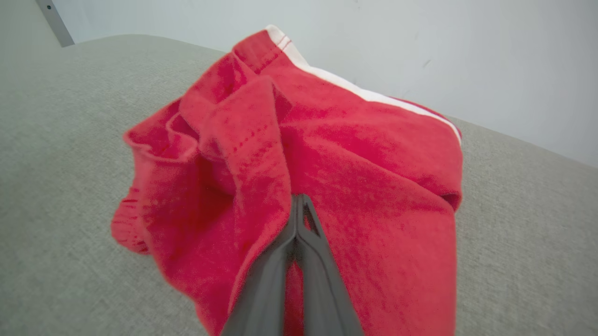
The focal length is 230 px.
> Is pixel (500, 107) farther from the camera than pixel (263, 62)? True or false?
true
> Is pixel (550, 212) farther from the camera than pixel (120, 98)? True or false?
false
> Is pixel (116, 59) farther from the camera than pixel (238, 81)? True or false?
true
> How far away from the viewer does pixel (88, 169) sit?
152 millimeters
